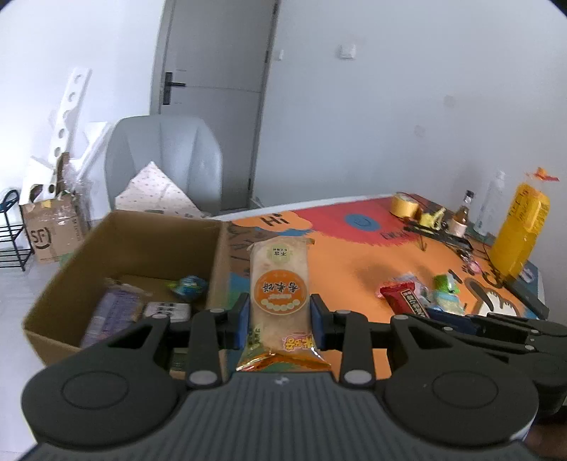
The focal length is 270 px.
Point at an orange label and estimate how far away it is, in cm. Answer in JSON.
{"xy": [280, 292], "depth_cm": 14.7}
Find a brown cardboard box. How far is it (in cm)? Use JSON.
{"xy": [56, 228], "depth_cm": 114.7}
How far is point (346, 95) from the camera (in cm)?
124.3
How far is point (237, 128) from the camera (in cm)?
189.4
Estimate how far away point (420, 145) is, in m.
0.97
